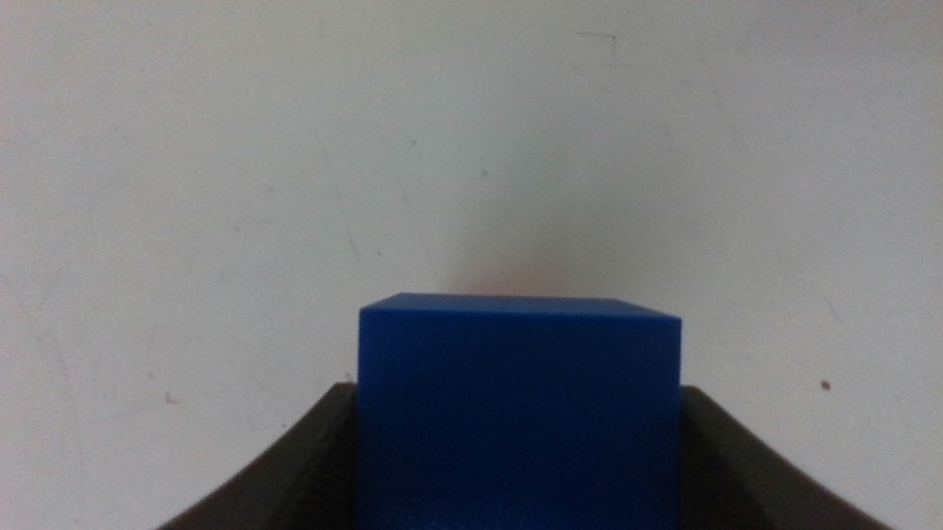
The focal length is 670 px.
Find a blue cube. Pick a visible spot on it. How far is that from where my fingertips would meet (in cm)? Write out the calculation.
Where the fingertips would meet: pixel (508, 441), depth ≈ 11.9 cm
Blue cube: pixel (519, 389), depth ≈ 11.6 cm
Ahead = object depth - fingertip depth = 11.6 - 11.9 = -0.3 cm
Right of the fingertips ≈ 0.2 cm
Down from the fingertips ≈ -1.0 cm
Distance = √(ahead² + right² + down²) = √((-0.3)² + 0.2² + (-1.0)²) = 1.1 cm
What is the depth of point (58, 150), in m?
0.258
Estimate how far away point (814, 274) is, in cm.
26.2
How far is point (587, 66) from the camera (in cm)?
27.4
